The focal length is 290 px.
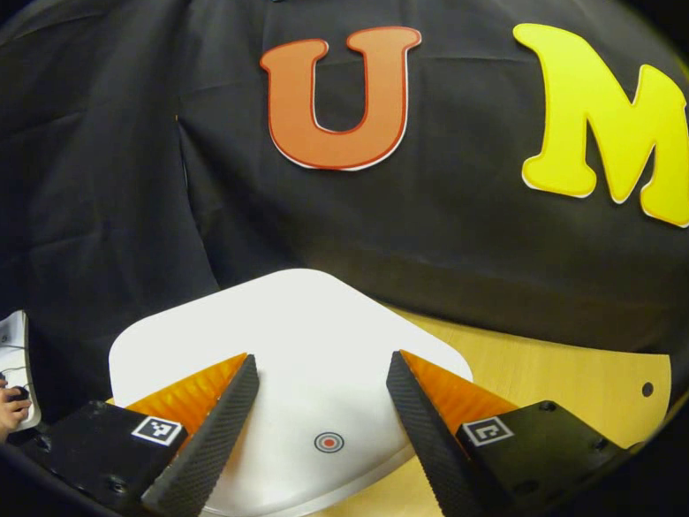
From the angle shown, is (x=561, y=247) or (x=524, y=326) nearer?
(x=561, y=247)

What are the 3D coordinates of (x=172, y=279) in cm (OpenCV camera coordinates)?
(-47.2, 7.0, 67.4)

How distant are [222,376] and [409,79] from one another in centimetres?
43.5

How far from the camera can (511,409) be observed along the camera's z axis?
8.1 cm

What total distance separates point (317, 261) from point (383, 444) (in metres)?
0.469

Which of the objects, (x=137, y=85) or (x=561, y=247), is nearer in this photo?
(x=561, y=247)

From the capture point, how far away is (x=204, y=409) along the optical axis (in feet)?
0.282

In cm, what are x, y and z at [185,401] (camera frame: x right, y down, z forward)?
(-6.4, 6.7, 8.8)

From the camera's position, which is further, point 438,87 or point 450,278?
point 450,278

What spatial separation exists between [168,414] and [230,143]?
0.575 meters

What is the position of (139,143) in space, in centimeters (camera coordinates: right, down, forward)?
(-49.0, -31.1, 49.1)

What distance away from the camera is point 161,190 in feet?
1.893

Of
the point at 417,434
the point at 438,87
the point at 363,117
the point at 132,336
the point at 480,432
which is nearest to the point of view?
the point at 480,432

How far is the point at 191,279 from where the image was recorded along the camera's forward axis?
2.313ft

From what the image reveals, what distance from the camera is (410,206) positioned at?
40.8 centimetres

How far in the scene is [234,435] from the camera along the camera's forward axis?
0.306 feet

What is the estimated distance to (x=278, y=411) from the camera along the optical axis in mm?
126

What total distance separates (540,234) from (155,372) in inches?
17.88

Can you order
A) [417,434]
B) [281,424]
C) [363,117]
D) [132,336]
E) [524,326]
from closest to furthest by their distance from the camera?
[417,434] → [281,424] → [132,336] → [363,117] → [524,326]

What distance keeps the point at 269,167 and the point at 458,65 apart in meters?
0.381

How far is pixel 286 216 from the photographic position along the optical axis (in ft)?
1.736

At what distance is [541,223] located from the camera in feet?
1.054

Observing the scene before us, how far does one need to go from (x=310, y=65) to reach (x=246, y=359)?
49.0 centimetres
